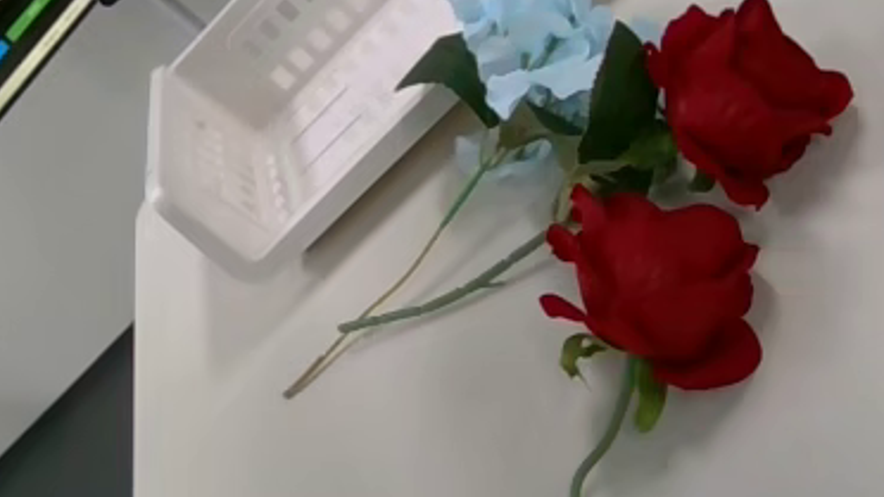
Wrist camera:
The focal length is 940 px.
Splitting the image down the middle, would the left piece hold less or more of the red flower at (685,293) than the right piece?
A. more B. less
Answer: B
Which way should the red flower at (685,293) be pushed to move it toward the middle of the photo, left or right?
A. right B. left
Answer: B
